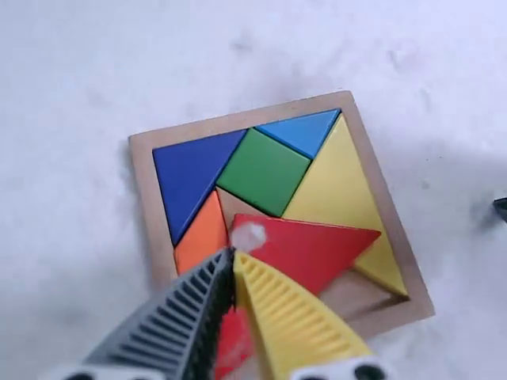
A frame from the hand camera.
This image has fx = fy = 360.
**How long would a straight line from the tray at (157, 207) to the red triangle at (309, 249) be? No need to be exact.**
About 8 cm

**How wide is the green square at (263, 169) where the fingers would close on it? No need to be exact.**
About 4 cm

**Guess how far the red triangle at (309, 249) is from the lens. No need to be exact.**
About 17 cm

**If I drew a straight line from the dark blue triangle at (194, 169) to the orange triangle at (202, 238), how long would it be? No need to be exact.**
About 3 cm

